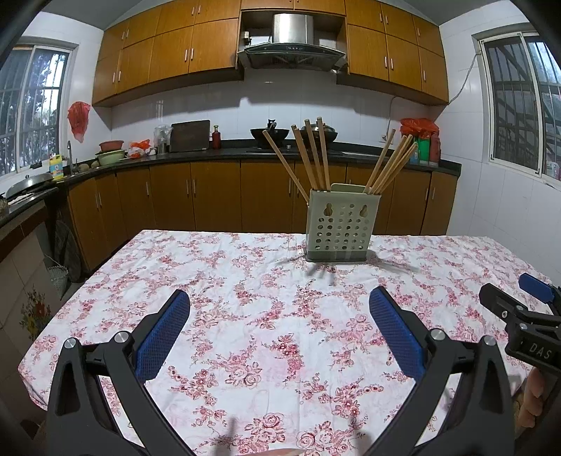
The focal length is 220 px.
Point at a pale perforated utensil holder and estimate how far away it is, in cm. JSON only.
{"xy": [342, 216], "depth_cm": 38.6}
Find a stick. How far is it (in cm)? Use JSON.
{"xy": [302, 151], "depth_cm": 31.9}
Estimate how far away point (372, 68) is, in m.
1.344
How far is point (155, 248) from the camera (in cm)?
44.1
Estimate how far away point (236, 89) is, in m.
1.745
